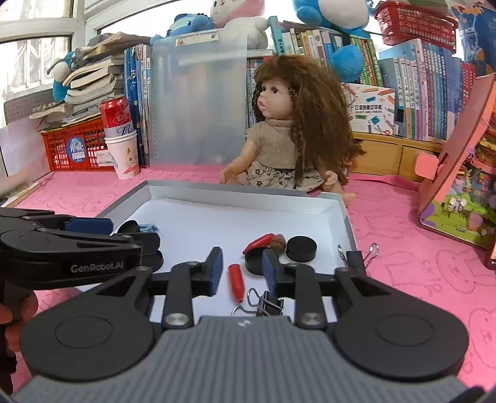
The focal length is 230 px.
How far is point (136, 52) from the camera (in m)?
0.407
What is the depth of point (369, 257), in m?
0.233
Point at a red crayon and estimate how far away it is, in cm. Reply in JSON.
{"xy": [235, 270], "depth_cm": 21.1}
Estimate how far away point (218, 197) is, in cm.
34.0
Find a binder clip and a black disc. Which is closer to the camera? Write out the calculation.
Binder clip: at (267, 305), depth: about 17.5 cm
Black disc: at (300, 248), depth: about 23.6 cm
Depths: 17.5 < 23.6
Answer: binder clip
